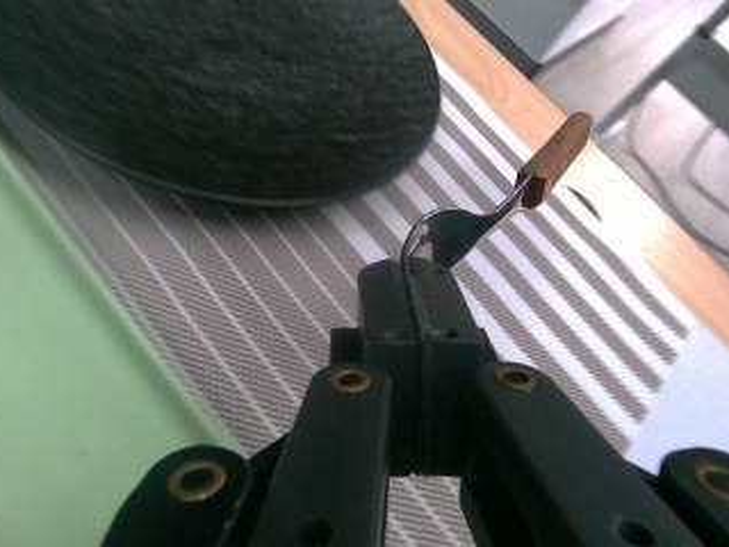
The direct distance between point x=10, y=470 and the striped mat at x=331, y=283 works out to 11.9 cm.
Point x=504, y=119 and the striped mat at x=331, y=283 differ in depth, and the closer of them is the striped mat at x=331, y=283.
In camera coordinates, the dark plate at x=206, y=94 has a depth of 21.7 cm.
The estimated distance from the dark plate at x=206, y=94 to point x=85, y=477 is 15.8 cm.
